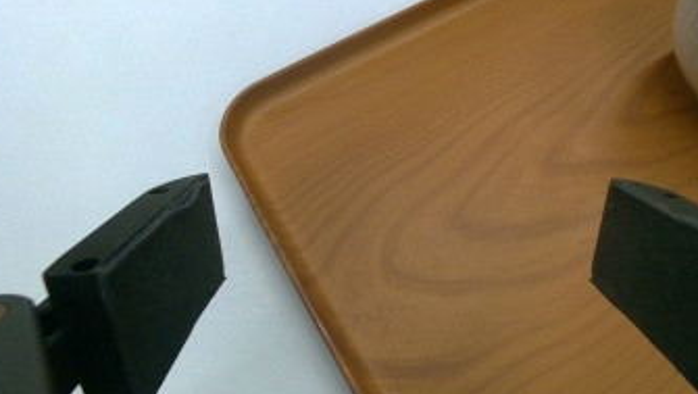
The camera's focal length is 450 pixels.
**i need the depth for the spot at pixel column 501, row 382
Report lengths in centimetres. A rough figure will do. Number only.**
17

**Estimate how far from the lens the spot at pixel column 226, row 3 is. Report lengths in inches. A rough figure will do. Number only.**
12

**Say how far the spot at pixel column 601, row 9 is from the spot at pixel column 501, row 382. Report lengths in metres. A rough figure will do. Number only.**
0.22

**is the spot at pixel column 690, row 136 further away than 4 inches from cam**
yes

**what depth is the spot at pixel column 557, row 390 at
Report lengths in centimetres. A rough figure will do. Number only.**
16

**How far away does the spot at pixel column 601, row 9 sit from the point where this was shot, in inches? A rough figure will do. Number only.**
10

